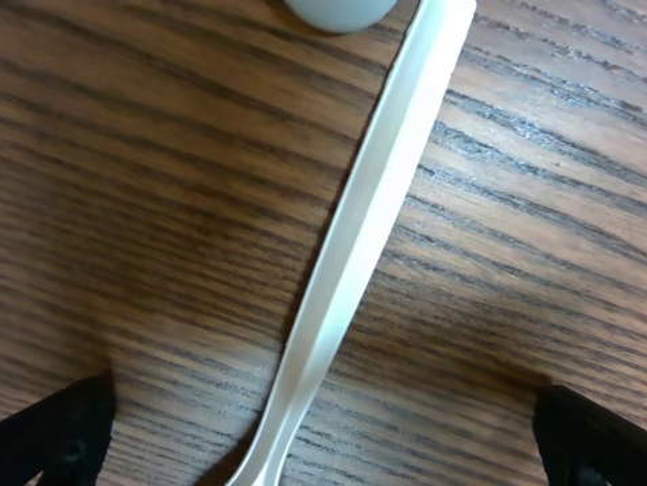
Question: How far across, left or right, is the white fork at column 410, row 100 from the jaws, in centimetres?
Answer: 1.6 cm to the right

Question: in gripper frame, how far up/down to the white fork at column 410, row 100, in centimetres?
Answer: 6.1 cm up

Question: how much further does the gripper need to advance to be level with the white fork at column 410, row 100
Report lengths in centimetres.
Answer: 1.2 cm

